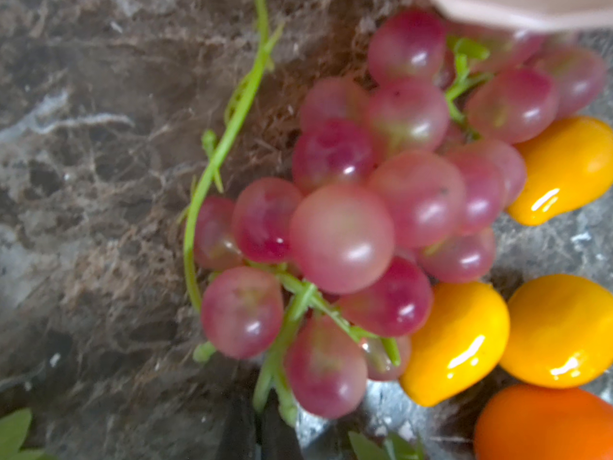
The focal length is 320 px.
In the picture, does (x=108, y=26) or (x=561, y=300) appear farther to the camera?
(x=561, y=300)

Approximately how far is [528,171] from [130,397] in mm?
134

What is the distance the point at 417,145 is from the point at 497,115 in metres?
0.03

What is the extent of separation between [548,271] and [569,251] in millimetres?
11

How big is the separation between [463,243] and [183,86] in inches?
3.40

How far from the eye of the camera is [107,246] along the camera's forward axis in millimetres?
86

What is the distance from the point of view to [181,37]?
0.301 feet

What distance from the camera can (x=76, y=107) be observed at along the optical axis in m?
0.08

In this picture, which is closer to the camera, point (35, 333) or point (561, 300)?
point (35, 333)

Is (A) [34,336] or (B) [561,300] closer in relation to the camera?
(A) [34,336]

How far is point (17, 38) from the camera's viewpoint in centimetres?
7.8

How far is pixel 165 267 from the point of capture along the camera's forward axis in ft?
0.30

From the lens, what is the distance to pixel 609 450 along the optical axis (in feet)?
0.33

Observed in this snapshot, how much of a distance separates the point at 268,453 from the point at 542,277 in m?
0.10

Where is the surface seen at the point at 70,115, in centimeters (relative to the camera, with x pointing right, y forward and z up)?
(-6.7, 8.2, 3.1)

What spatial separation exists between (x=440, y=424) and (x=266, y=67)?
124mm

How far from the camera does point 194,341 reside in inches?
3.68

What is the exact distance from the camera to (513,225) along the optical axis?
0.419ft

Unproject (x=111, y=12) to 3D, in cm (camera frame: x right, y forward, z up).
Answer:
(-5.7, 8.6, 5.9)

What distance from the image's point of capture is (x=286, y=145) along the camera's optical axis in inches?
4.02

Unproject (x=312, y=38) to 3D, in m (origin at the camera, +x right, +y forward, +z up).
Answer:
(0.001, 0.104, 0.057)
